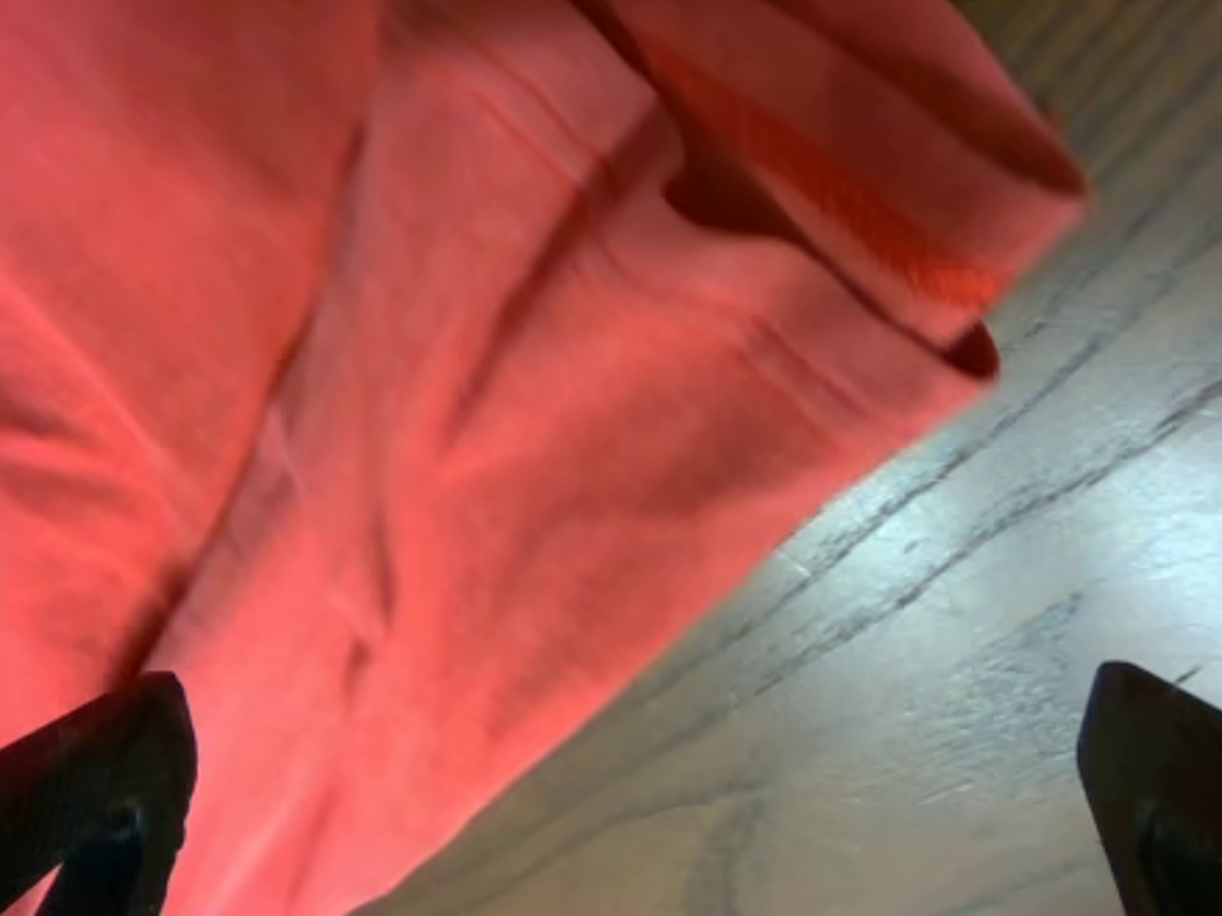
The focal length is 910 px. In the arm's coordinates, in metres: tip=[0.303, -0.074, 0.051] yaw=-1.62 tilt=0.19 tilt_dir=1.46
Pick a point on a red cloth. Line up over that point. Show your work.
Red cloth: pixel (374, 265)
Spot straight below the gripper: (701, 473)
Error right in the picture ≈ -0.056 m
Error up in the picture ≈ 0.031 m
Picture right, in the arm's axes = (cos(yaw), sin(yaw)) = (cos(-1.62), sin(-1.62)) = (-0.049, -0.999)
Picture up, in the arm's axes = (-sin(yaw), cos(yaw)) = (0.999, -0.049)
Move = error right × picture right + error up × picture up = -0.056 × (-0.049, -0.999) + 0.031 × (0.999, -0.049) = (0.034, 0.054) m
Target = tip + move = (0.303, -0.074) + (0.034, 0.054) = (0.337, -0.020) m
Distance to move = √(0.034² + 0.054²) = 0.064 m
Lined up before the move (within 0.02 m)? 0.064 ≥ 0.02, so no
